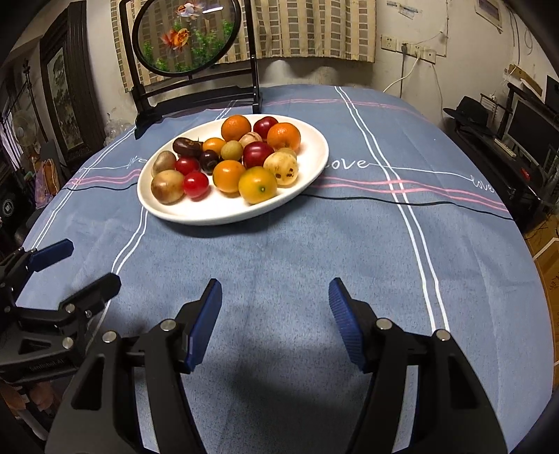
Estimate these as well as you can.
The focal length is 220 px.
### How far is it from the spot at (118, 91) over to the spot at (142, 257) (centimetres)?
156.7

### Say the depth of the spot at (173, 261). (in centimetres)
19.0

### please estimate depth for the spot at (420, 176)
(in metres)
0.235

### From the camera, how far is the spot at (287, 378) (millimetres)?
119

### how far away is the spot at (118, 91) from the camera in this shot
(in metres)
0.954

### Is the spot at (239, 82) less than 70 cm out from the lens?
no

